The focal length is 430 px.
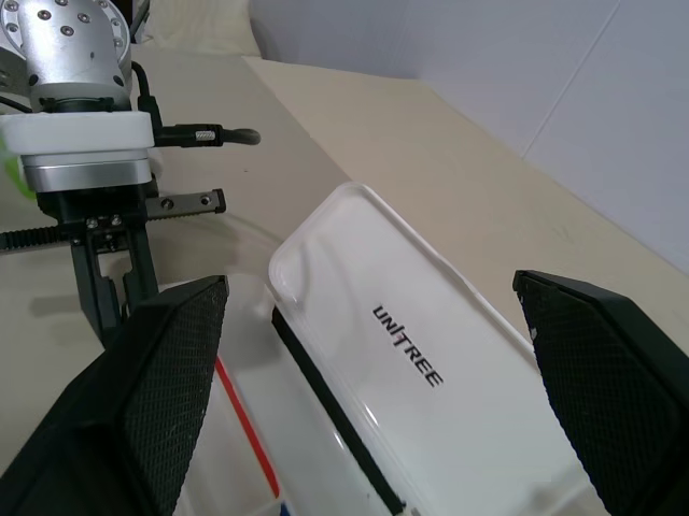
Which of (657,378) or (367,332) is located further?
(367,332)

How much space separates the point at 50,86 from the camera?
189 mm

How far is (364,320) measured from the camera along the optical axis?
0.840 feet

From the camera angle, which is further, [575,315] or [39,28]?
[39,28]

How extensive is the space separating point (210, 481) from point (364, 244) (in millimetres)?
155

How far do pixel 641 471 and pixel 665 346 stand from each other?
19mm

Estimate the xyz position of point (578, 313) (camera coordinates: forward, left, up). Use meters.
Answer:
(0.076, -0.044, -0.010)

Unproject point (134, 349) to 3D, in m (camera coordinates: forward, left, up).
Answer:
(0.064, 0.031, -0.014)

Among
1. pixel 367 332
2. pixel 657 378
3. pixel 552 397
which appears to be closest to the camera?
pixel 657 378

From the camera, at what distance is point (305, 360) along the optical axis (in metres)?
0.267

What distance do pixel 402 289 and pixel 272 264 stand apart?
90 mm

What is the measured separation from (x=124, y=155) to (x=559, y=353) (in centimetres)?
18.2

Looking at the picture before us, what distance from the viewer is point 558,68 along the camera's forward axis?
68.5cm

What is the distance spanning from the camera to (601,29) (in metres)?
0.627

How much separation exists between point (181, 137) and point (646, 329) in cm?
23.4

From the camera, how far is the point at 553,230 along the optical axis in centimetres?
54.5

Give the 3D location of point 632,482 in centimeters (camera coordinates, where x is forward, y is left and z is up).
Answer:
(6.3, -4.5, -3.4)

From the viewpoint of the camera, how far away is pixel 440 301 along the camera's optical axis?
9.51 inches

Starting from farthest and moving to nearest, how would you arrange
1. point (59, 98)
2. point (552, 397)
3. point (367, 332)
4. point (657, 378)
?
point (367, 332)
point (59, 98)
point (552, 397)
point (657, 378)

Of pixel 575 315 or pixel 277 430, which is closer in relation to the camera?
pixel 575 315

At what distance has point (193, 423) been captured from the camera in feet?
0.259

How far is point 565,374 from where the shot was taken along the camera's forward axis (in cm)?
8.2

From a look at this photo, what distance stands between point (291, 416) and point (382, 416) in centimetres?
5.1
